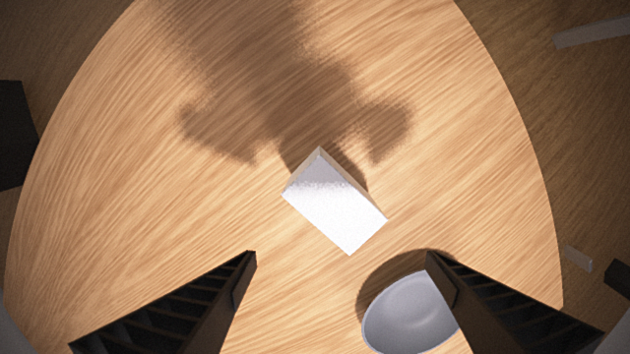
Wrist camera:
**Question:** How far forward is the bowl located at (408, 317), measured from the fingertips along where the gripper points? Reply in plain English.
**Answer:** The fingertips would draw level with the bowl located at (408, 317) after a forward move of 0.115 m.

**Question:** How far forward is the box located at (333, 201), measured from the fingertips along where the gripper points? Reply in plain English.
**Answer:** The fingertips would draw level with the box located at (333, 201) after a forward move of 0.046 m.

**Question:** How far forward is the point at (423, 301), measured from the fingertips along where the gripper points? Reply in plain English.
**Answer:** The fingertips would draw level with the point at (423, 301) after a forward move of 0.115 m.

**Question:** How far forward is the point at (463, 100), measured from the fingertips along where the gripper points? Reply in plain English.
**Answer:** The fingertips would draw level with the point at (463, 100) after a forward move of 0.118 m.

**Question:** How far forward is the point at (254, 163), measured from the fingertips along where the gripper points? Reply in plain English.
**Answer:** The fingertips would draw level with the point at (254, 163) after a forward move of 0.113 m.

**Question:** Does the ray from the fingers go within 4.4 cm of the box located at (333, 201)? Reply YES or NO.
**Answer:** YES

